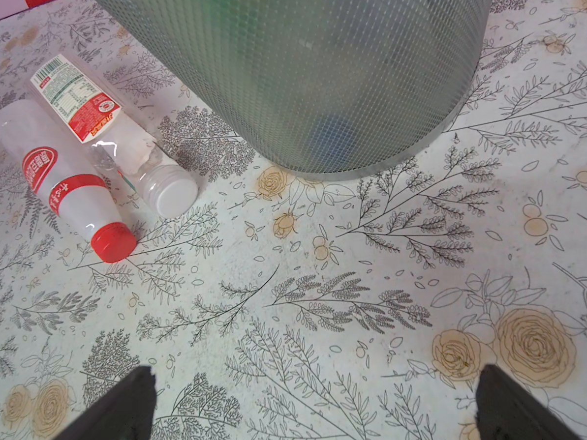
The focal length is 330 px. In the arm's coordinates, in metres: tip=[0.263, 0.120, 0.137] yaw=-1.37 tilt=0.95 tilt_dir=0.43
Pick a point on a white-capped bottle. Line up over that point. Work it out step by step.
White-capped bottle: at (63, 83)
Spot straight below the gripper: (377, 375)
Gap right in the image: about -0.262 m
Gap up in the image: about 0.233 m
Image right, in the arm's axes = (cos(yaw), sin(yaw)) = (cos(-1.37), sin(-1.37)) = (0.199, -0.980)
Image up, in the arm's axes = (-sin(yaw), cos(yaw)) = (0.980, 0.199)
Move = gap right * image right + gap up * image up = -0.262 * (0.199, -0.980) + 0.233 * (0.980, 0.199) = (0.176, 0.303) m
New position = tip + move = (0.263, 0.120) + (0.176, 0.303) = (0.439, 0.423) m
Distance to move = sqrt(0.176^2 + 0.303^2) = 0.350 m
Lined up before the move (within 0.02 m)? 0.350 >= 0.02, so no
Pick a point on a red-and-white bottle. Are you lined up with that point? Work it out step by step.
Red-and-white bottle: at (63, 179)
Spot straight below the gripper: (377, 375)
Gap right in the image: about -0.260 m
Gap up in the image: about 0.150 m
Image right, in the arm's axes = (cos(yaw), sin(yaw)) = (cos(-1.37), sin(-1.37)) = (0.199, -0.980)
Image up, in the arm's axes = (-sin(yaw), cos(yaw)) = (0.980, 0.199)
Move = gap right * image right + gap up * image up = -0.260 * (0.199, -0.980) + 0.150 * (0.980, 0.199) = (0.095, 0.285) m
New position = tip + move = (0.263, 0.120) + (0.095, 0.285) = (0.358, 0.405) m
Distance to move = sqrt(0.095^2 + 0.285^2) = 0.300 m
Lined up (within 0.02 m)? 0.300 >= 0.02, so no
